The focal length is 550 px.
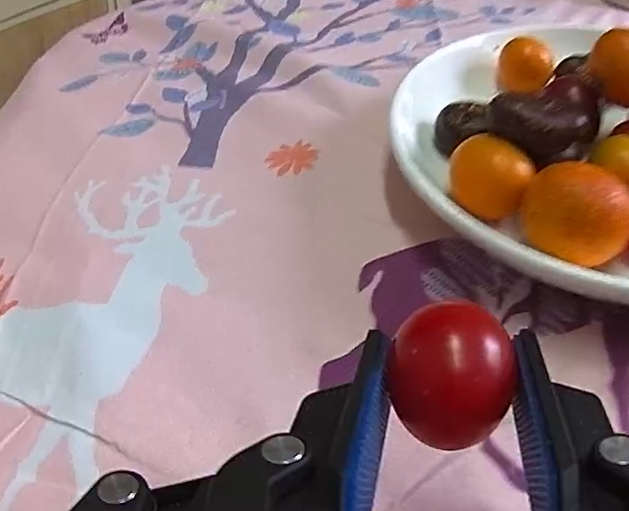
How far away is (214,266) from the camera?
26.3 cm

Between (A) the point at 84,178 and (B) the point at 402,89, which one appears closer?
(B) the point at 402,89

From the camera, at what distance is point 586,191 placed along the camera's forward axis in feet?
0.621

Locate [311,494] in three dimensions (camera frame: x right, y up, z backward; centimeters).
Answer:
(-0.2, -3.6, -7.8)

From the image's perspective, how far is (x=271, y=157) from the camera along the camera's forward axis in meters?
0.326

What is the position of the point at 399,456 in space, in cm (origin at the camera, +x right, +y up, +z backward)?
(2.7, -7.1, -18.1)

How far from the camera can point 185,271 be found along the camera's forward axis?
263 millimetres

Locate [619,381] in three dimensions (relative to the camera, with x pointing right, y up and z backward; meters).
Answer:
(0.112, -0.050, -0.179)

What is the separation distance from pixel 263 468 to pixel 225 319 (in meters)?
0.162

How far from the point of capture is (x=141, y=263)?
271 millimetres

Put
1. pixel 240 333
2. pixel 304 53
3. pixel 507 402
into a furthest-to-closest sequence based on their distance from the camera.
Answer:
pixel 304 53
pixel 240 333
pixel 507 402

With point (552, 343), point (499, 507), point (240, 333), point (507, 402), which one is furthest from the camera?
point (240, 333)

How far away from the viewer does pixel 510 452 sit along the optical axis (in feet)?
0.566

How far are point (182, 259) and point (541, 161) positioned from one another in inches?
7.02

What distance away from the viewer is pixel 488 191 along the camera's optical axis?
0.227 meters

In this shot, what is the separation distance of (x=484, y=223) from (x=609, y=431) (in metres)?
0.170

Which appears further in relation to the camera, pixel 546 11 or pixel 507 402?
pixel 546 11

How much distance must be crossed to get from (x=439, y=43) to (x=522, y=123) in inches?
9.39

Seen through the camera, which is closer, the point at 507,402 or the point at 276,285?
the point at 507,402

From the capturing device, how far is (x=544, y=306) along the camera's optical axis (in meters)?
0.215

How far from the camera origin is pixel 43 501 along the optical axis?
17.8 cm

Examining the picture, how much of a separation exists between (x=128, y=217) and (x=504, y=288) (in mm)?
205

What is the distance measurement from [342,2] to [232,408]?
0.458 m
